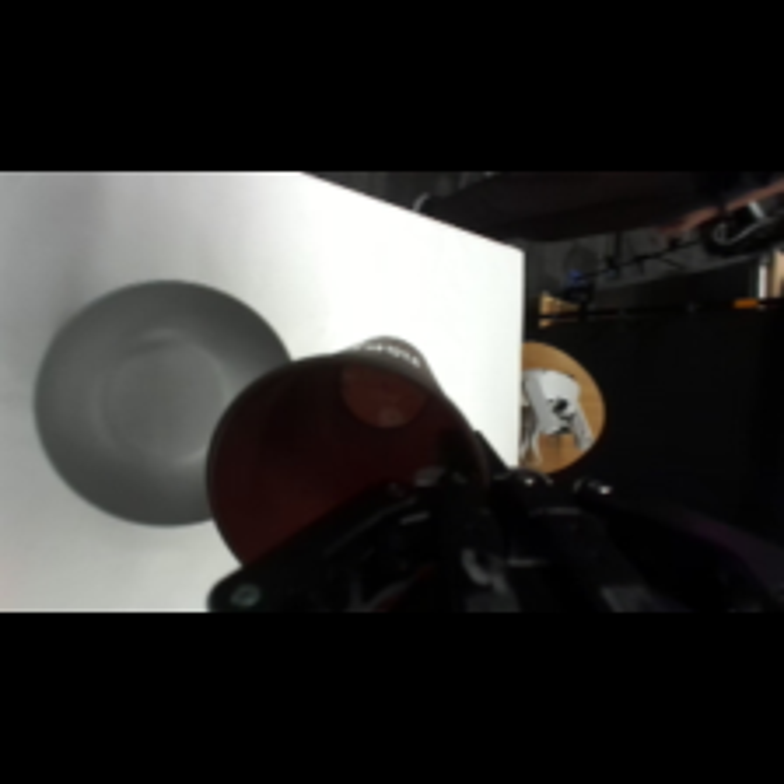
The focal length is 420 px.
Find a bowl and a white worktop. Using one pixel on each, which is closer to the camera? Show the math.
Bowl: pixel (131, 393), depth ≈ 32.3 cm
White worktop: pixel (404, 281), depth ≈ 48.7 cm
Depths: 32.3 < 48.7
Answer: bowl
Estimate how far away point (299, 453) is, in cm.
19.3
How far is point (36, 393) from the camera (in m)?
0.253
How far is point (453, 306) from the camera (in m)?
0.534
